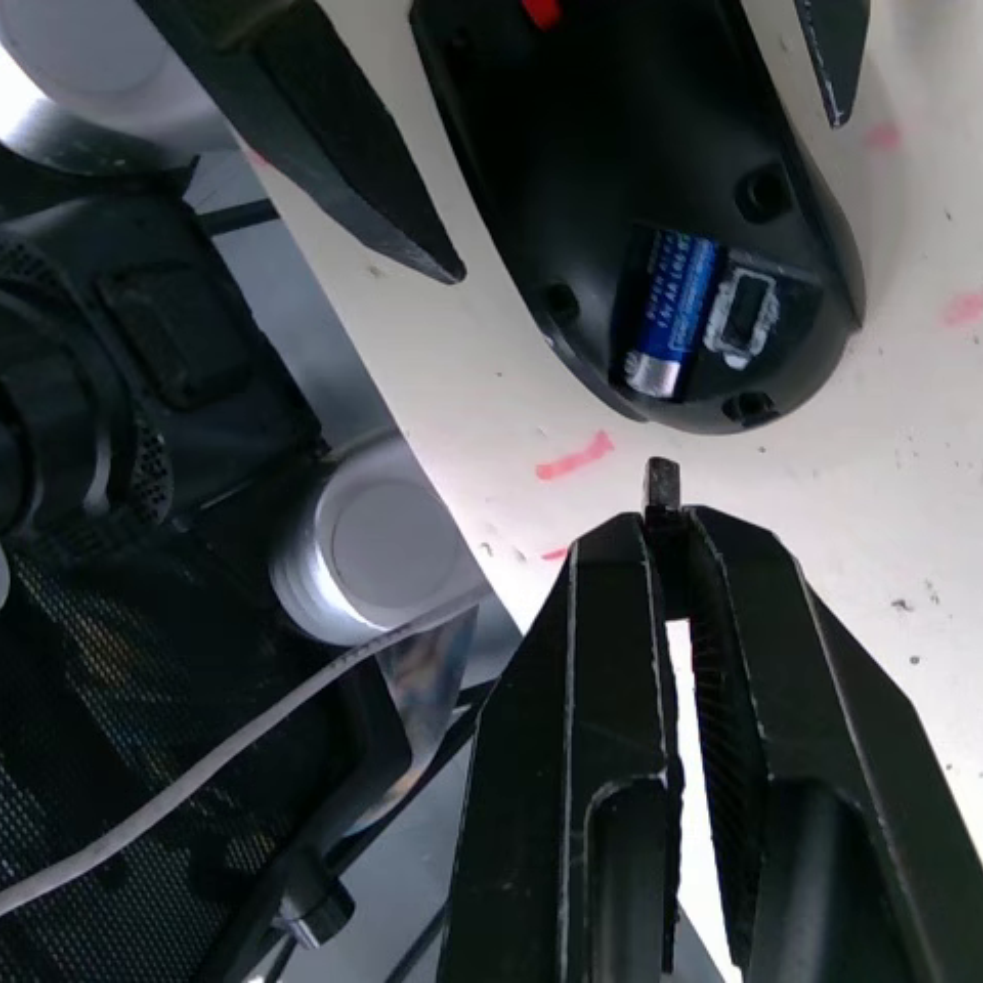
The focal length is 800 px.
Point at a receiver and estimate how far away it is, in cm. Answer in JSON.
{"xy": [660, 484], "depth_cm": 10.0}
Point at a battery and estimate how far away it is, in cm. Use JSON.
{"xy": [664, 314], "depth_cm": 14.4}
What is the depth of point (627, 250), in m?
0.14
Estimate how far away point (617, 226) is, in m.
0.14
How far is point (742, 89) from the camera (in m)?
0.13
